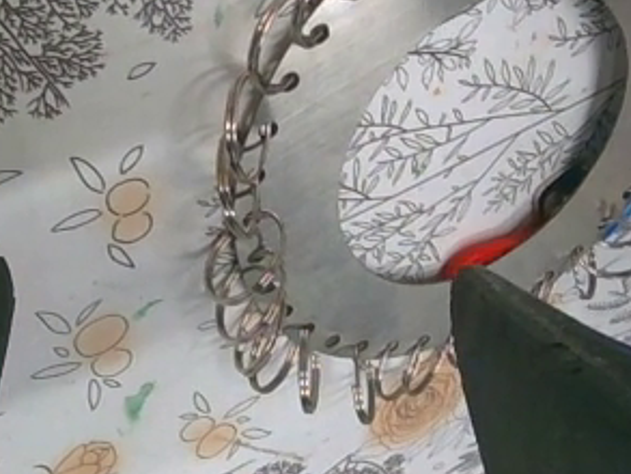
Depth reading at the point at (324,214)?
Answer: around 206 mm
Find the depth of the point at (229,151).
Answer: around 179 mm
Am I right that the point at (539,287) is closer to the camera than the point at (1,255), or not? Return a boolean.
Answer: false
Is the point at (375,244) at less than 90 mm from the camera? Return a boolean.
Answer: false
